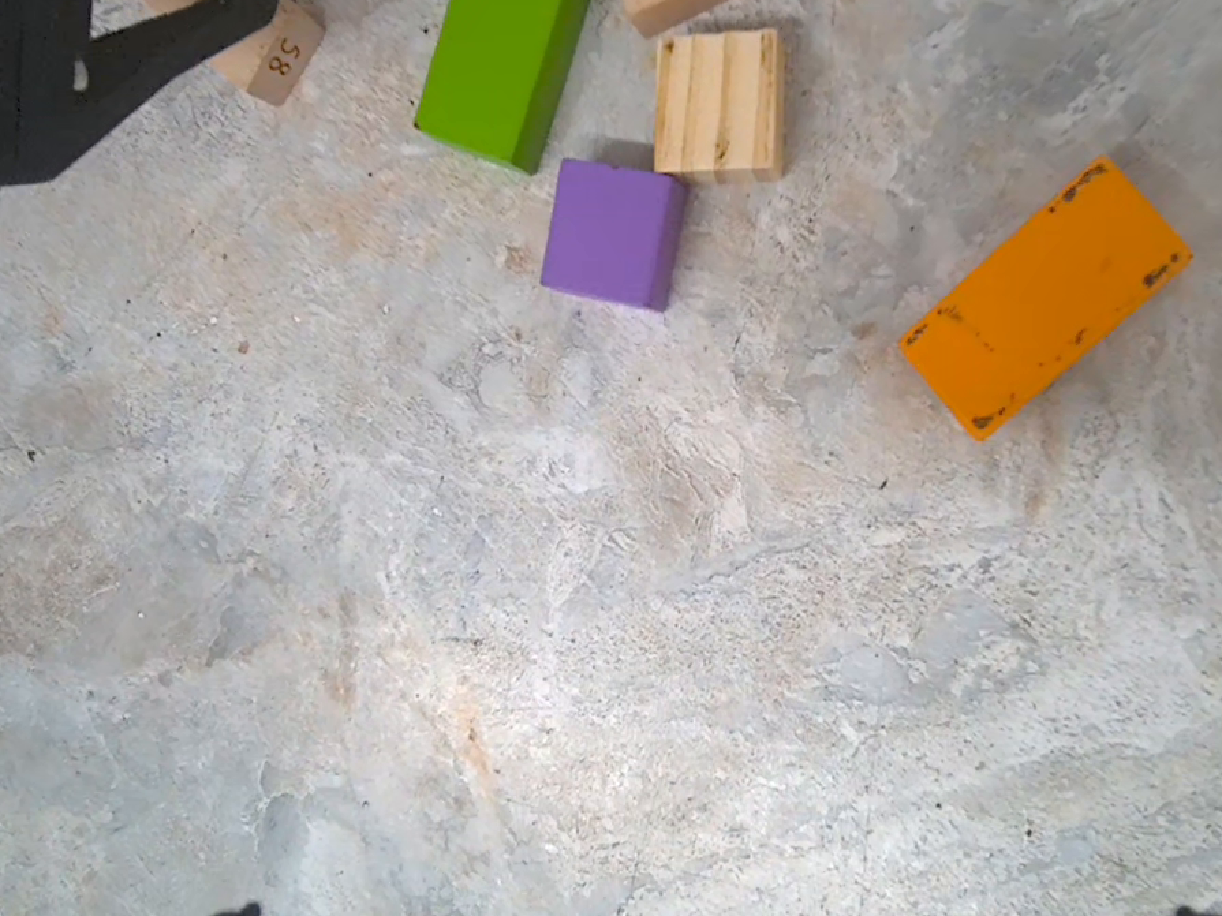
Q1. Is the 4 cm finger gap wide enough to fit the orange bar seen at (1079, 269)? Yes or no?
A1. Yes

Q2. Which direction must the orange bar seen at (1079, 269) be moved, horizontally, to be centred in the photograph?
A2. Left

